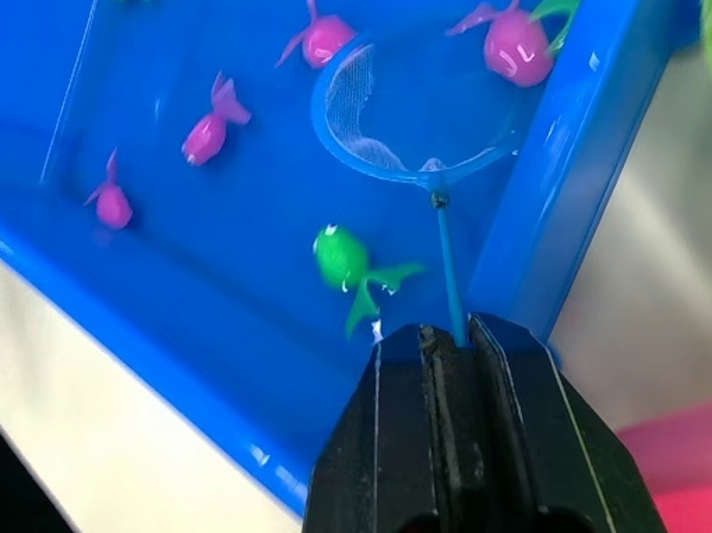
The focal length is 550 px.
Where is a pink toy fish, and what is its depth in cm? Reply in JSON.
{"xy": [204, 141], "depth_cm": 21.8}
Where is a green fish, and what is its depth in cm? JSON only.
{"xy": [341, 257], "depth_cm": 18.0}
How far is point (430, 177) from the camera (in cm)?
15.1
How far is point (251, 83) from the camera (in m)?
0.222
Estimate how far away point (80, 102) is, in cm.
27.1
